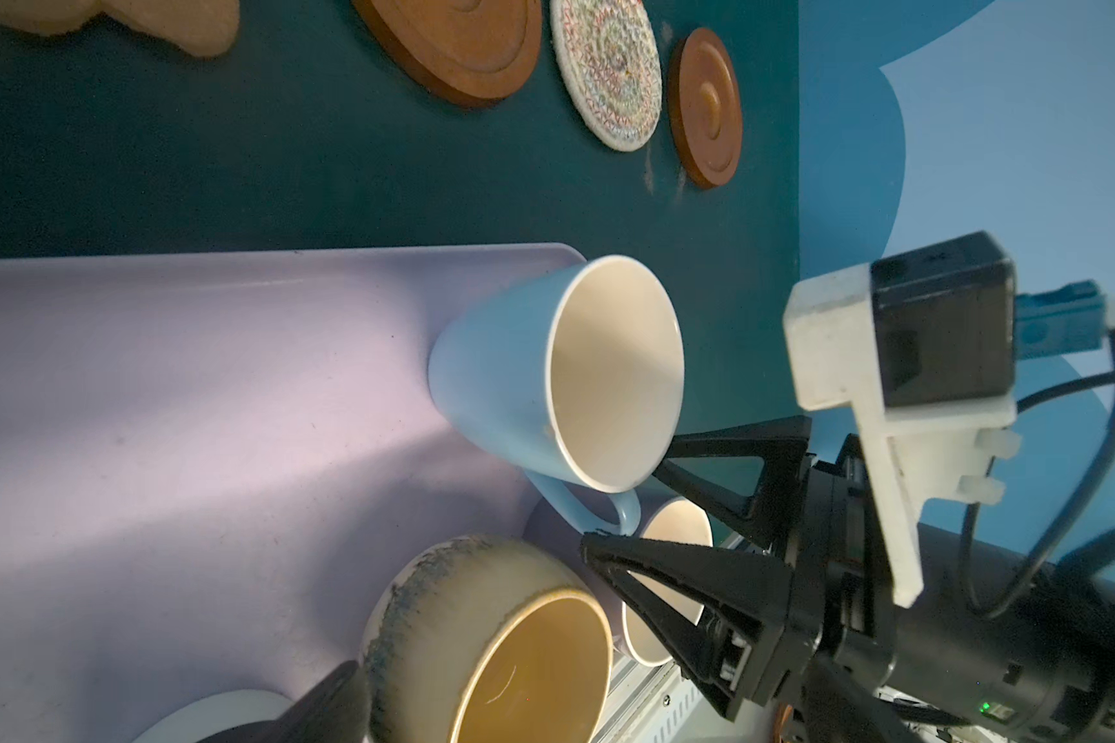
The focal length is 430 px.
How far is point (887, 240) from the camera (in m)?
0.527
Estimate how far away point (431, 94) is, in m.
0.205
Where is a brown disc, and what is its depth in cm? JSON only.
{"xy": [464, 46], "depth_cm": 20.6}
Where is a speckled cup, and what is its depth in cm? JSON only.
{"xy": [486, 651], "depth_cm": 15.3}
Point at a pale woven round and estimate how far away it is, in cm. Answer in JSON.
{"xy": [602, 30], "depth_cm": 27.1}
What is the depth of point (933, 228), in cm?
49.9
